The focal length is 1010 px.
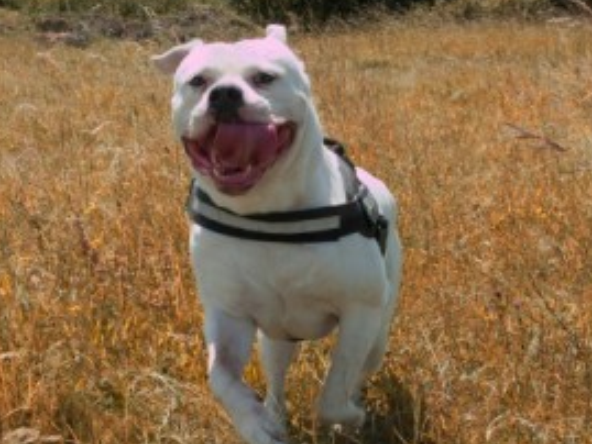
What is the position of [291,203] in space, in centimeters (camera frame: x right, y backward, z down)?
(-2, -256, -5)

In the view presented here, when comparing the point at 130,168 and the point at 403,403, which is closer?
the point at 403,403

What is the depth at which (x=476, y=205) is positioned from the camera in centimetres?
482

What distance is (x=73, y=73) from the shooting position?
940 centimetres

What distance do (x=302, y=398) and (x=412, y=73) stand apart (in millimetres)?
7084

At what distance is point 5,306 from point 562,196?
8.85 feet

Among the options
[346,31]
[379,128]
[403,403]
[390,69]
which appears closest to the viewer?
[403,403]

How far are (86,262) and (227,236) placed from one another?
3.91 feet

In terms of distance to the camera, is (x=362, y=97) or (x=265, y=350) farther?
(x=362, y=97)

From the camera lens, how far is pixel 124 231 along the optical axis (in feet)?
13.6

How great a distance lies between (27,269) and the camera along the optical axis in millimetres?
3669

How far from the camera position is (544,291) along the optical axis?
12.2 ft

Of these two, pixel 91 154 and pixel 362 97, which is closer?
pixel 91 154

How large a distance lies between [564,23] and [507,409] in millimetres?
10446

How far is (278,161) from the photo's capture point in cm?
251

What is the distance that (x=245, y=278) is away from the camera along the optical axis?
102 inches

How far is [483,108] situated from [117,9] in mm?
10496

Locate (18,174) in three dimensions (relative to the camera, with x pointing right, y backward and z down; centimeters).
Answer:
(-149, -525, -25)

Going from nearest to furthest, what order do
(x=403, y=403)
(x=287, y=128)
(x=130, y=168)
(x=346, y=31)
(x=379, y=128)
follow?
(x=287, y=128)
(x=403, y=403)
(x=130, y=168)
(x=379, y=128)
(x=346, y=31)

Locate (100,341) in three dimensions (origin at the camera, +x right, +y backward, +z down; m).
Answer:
(-0.65, -3.27, 0.40)

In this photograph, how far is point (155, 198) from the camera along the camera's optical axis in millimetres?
4704

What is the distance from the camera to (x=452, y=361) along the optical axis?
326 cm

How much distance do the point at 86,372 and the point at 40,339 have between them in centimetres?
21
